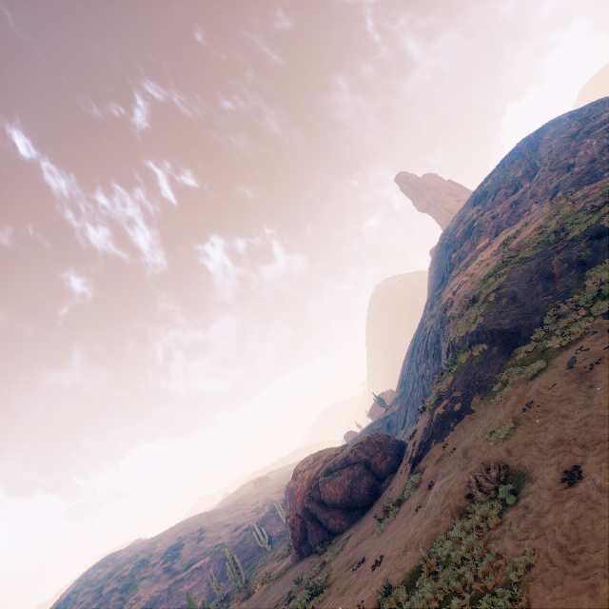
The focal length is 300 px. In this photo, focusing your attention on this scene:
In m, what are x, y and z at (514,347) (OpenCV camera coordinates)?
(10.65, 2.20, 15.46)

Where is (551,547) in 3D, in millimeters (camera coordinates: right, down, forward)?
(4295, 4229, 5297)

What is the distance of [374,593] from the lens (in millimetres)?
8547

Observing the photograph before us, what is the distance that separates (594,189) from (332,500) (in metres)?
29.3

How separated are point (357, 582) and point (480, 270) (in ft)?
94.7

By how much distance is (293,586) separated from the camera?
15.6m

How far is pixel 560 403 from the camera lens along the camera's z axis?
9.57 m

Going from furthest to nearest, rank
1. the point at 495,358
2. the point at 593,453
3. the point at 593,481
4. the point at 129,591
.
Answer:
1. the point at 129,591
2. the point at 495,358
3. the point at 593,453
4. the point at 593,481

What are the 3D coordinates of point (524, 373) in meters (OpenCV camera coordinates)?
(9.39, 2.94, 12.98)

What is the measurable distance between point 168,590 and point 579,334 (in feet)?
217

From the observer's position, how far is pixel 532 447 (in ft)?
29.0

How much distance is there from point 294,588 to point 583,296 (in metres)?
19.5

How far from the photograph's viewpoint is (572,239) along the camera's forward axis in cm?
1788

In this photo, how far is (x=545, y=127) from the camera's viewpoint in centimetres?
4725

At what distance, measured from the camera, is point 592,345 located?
11.0 metres

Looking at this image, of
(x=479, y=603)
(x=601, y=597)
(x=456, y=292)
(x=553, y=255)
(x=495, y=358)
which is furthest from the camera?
(x=456, y=292)

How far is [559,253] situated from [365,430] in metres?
52.1

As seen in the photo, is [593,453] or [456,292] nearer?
[593,453]

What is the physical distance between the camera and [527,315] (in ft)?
52.3

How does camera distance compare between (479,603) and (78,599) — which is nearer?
(479,603)

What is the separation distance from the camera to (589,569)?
444cm

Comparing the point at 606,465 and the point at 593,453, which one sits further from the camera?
the point at 593,453

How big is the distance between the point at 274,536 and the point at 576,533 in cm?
6049
